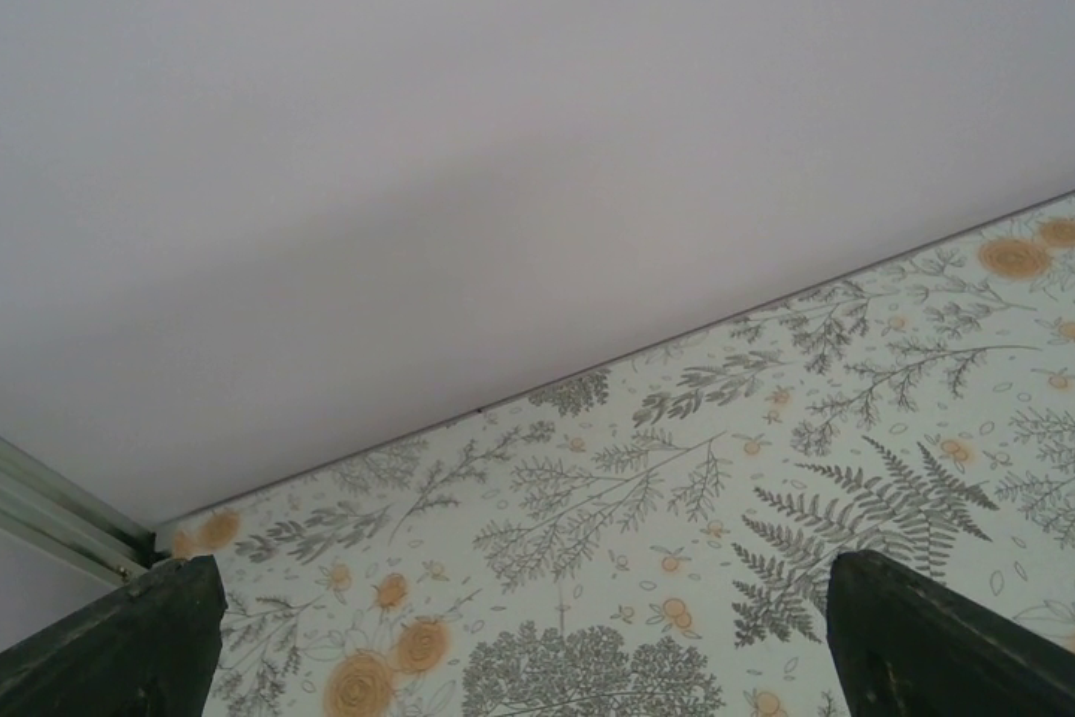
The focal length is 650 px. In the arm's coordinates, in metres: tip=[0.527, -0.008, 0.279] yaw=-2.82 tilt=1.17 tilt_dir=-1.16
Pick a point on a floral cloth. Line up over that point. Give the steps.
Floral cloth: at (556, 559)
Where the gripper would land: below the picture
Offset right in the picture ≈ -0.036 m
Offset up in the picture ≈ 0.123 m
Picture right, in the arm's axes = (cos(yaw), sin(yaw)) = (cos(-2.82), sin(-2.82)) = (-0.949, -0.316)
Picture up, in the arm's axes = (-sin(yaw), cos(yaw)) = (0.316, -0.949)
Move = offset right × picture right + offset up × picture up = -0.036 × (-0.949, -0.316) + 0.123 × (0.316, -0.949) = (0.073, -0.105) m
Goal = tip + move = (0.527, -0.008) + (0.073, -0.105) = (0.600, -0.113) m
Length of the move = √(0.073² + (-0.105)²) = 0.128 m
Lined up to begin with (within 0.02 m)? 0.128 ≥ 0.02, so no
